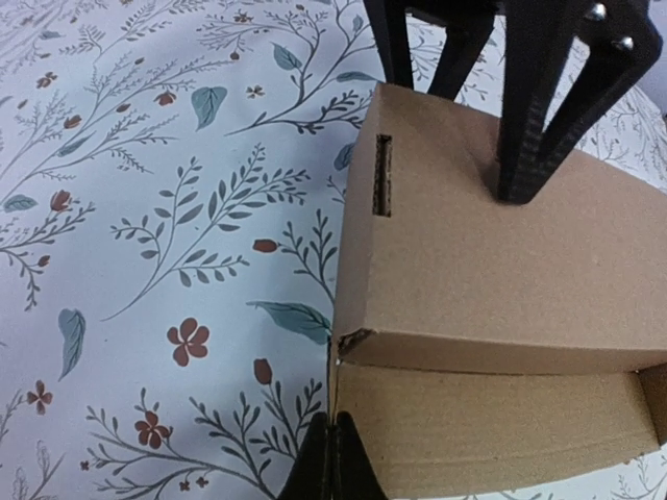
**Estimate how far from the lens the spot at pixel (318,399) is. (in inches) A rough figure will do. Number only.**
5

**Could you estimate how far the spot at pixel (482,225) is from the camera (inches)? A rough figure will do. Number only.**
4

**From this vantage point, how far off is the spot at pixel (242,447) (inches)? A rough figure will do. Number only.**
4

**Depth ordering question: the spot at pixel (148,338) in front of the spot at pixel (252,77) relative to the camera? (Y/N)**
Y

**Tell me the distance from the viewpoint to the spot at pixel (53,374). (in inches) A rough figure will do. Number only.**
4

